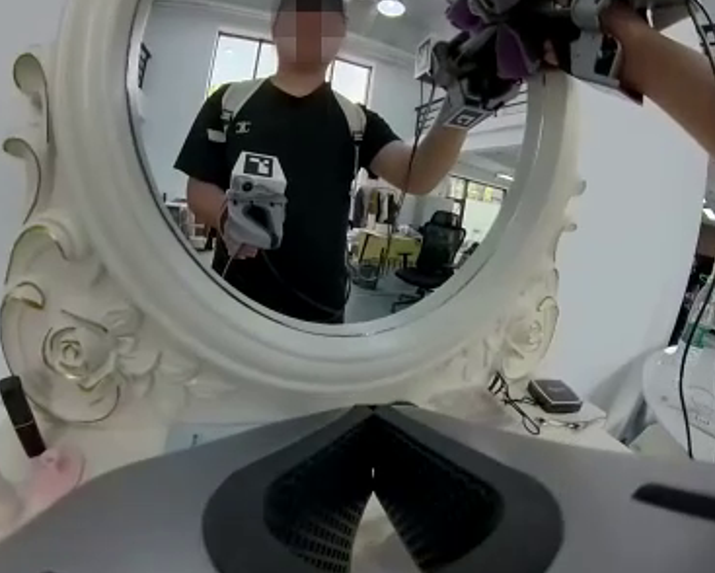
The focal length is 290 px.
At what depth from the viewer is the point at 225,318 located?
226mm

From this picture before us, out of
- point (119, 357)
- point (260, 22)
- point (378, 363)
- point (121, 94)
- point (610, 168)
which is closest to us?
point (121, 94)

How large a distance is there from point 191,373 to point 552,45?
0.515 metres

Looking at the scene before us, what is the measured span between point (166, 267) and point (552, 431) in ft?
1.486

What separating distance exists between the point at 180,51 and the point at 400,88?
3.958m

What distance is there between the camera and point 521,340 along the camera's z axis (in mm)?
374

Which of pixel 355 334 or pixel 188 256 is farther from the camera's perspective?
pixel 355 334

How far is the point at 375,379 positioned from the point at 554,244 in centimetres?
29.5

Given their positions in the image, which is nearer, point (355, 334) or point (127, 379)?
point (127, 379)

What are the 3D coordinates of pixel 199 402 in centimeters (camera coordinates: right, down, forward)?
(-14.8, 11.0, 25.2)

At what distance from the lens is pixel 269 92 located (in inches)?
23.83

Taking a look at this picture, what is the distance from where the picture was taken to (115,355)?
209 millimetres

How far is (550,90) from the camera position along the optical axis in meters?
0.292

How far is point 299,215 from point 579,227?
1.811 ft

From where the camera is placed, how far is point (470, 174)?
14.641ft

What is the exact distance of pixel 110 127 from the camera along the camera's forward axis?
0.155 m

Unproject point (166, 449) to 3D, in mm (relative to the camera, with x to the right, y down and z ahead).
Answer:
(-175, 151, 228)

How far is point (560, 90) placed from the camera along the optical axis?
11.03 inches

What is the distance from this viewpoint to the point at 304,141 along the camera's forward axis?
0.630m

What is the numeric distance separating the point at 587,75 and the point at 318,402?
0.425 m

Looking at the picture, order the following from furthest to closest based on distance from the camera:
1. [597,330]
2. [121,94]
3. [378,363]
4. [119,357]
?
[597,330], [378,363], [119,357], [121,94]

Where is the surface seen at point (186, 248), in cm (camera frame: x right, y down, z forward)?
(-14.5, -3.1, 22.8)

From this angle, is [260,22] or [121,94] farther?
[260,22]
